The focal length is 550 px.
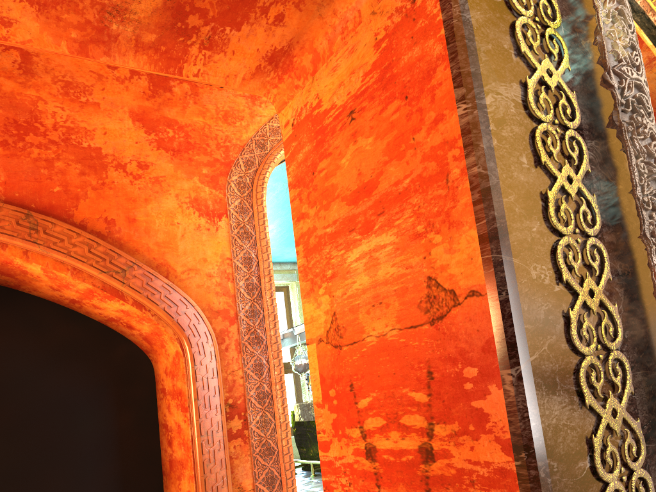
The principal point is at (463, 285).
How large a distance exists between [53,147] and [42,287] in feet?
3.15

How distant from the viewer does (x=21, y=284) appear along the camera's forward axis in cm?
377

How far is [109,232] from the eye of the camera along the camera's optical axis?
3.66 m

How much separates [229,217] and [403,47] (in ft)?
9.92

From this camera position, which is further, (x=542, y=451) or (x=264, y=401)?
(x=264, y=401)

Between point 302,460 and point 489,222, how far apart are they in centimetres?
917

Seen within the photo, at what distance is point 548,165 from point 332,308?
943 mm

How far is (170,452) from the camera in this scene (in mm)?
4088

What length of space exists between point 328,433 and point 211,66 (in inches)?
57.0

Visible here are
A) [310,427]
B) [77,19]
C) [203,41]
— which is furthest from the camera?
[310,427]

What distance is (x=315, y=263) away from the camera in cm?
210

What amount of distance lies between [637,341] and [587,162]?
1.91 feet

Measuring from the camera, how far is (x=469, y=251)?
1442mm

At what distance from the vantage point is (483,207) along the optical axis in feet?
4.62

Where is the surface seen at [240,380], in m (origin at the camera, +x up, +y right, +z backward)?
(-0.70, -1.60, -4.01)

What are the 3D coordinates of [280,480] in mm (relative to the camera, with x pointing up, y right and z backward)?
(-1443, -1298, -4025)

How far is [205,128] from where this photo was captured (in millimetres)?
4228

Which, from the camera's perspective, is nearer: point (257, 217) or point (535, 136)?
point (535, 136)

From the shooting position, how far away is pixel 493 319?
138 cm

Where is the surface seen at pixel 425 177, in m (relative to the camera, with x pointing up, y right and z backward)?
(0.31, -0.10, -1.58)

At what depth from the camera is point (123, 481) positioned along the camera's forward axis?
161 inches

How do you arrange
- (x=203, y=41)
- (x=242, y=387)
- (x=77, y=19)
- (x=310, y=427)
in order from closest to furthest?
(x=77, y=19), (x=203, y=41), (x=242, y=387), (x=310, y=427)

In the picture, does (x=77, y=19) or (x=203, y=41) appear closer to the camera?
(x=77, y=19)
